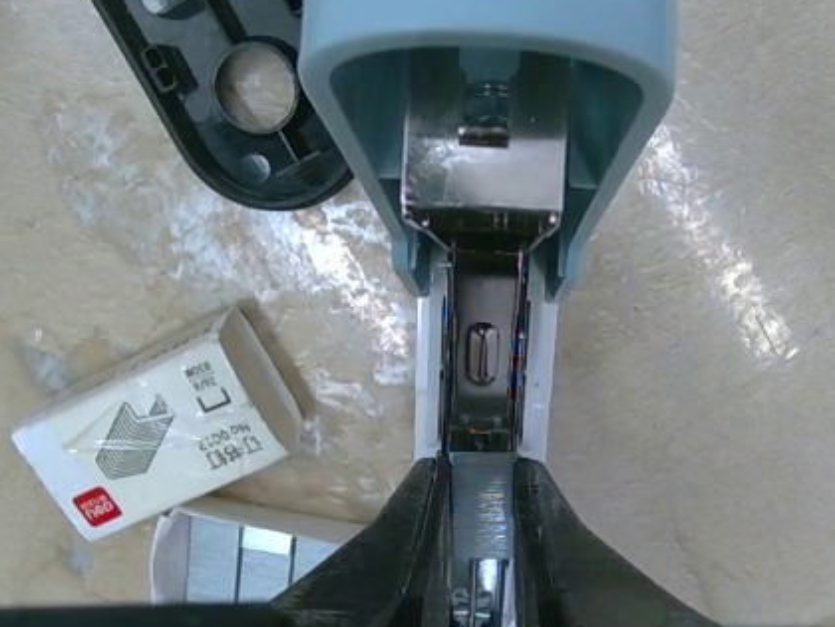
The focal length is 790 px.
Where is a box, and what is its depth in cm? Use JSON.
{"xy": [199, 411], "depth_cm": 16.4}
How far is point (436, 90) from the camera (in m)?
0.07
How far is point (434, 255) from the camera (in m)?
0.13
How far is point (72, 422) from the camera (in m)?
0.17
